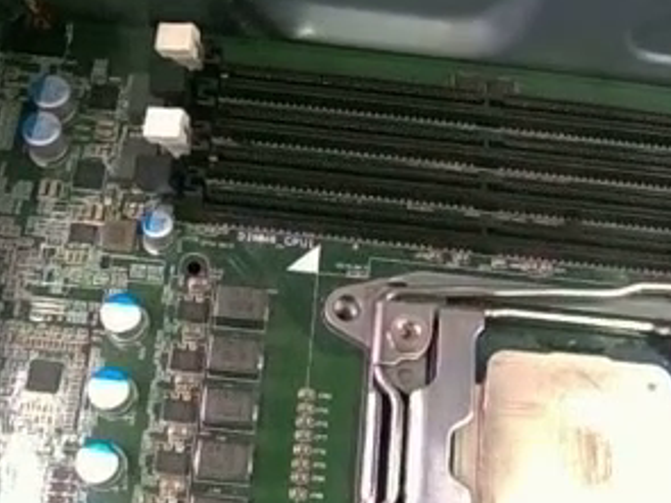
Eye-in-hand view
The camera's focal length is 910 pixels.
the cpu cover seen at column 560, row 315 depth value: 18.6 centimeters
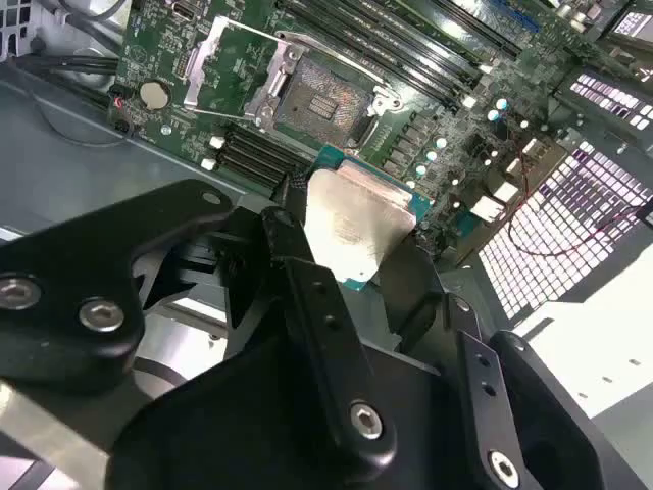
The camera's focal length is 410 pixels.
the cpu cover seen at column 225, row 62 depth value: 28.5 centimeters
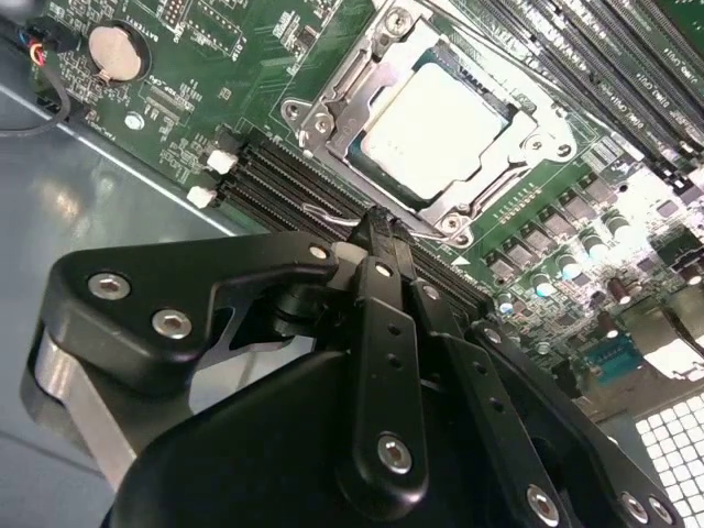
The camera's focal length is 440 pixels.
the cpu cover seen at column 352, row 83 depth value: 16.1 centimeters
